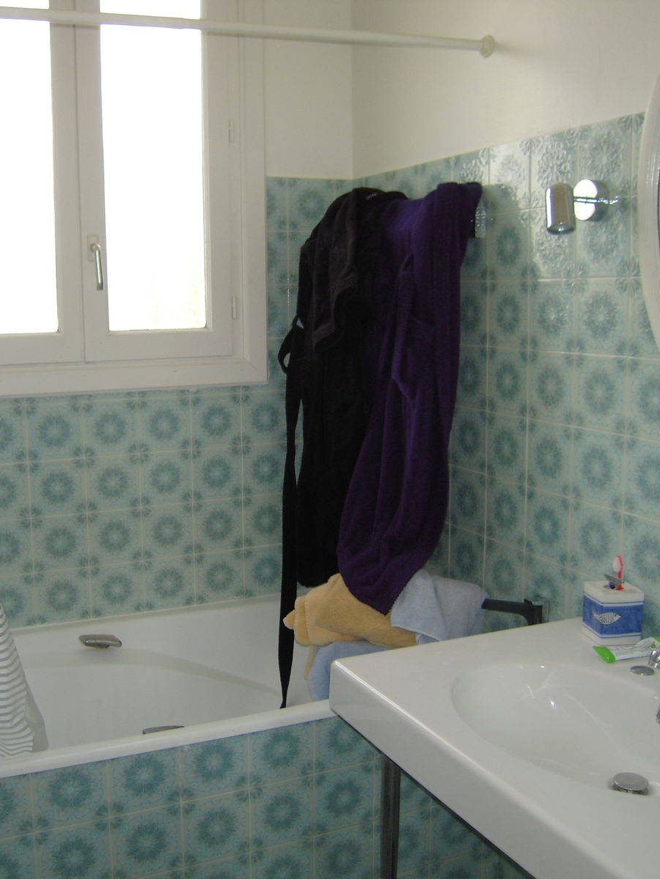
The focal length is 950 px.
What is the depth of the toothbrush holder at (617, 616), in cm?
182.3
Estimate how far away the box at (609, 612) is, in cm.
182.3
